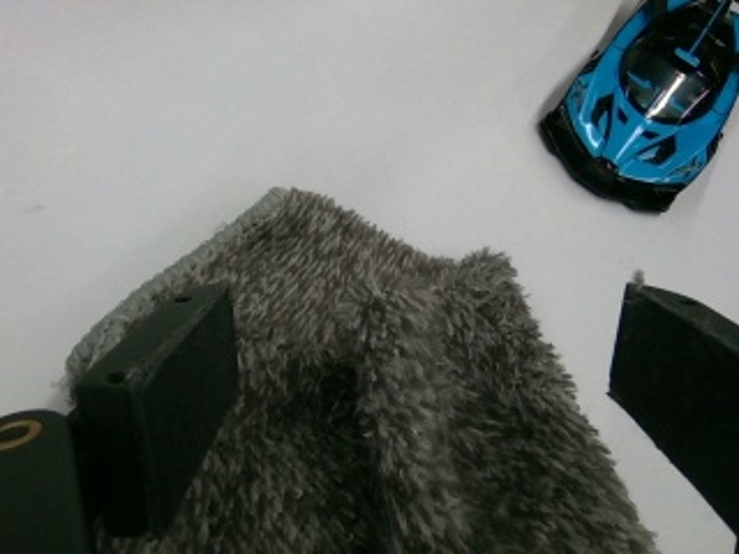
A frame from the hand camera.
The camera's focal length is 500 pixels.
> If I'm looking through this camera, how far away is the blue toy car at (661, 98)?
21.3 centimetres
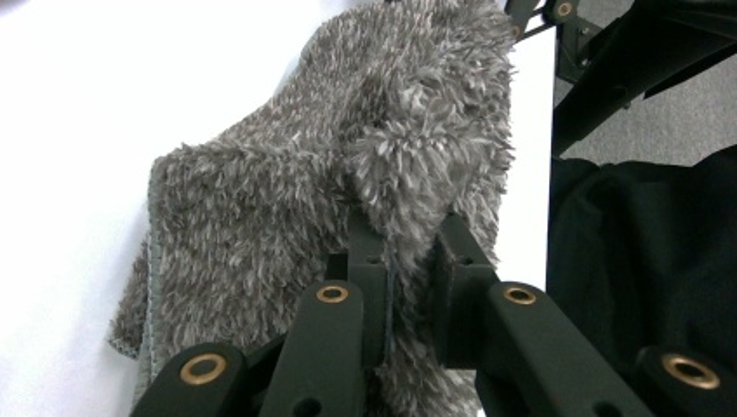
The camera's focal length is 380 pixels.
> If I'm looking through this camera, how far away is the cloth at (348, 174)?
9.6 centimetres
